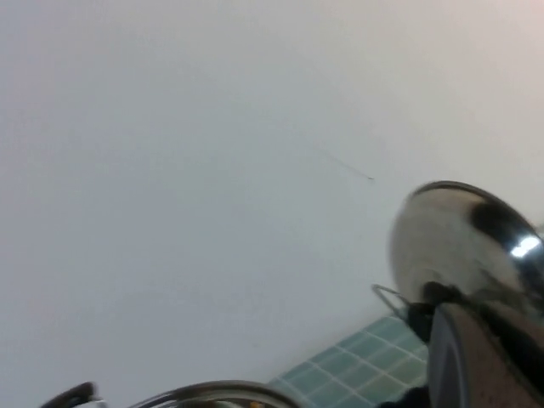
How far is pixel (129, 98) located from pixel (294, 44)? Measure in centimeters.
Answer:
~23.0 centimeters
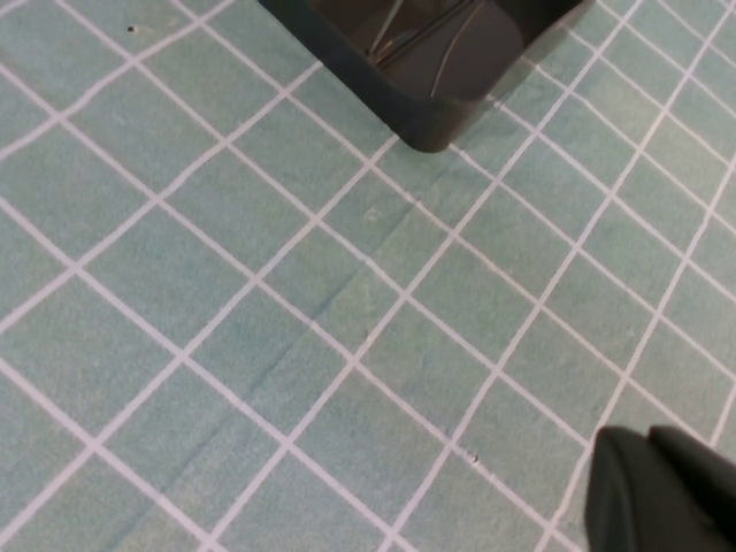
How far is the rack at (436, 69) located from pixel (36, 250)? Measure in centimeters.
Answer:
~20.7 centimeters
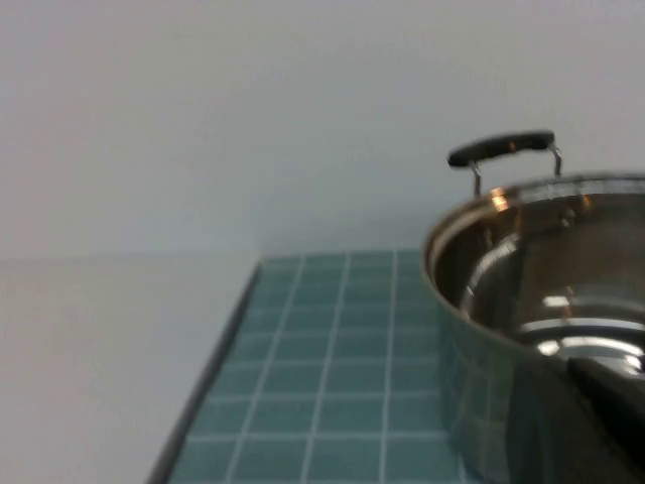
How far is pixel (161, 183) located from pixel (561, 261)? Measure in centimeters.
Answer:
~43.9 centimeters
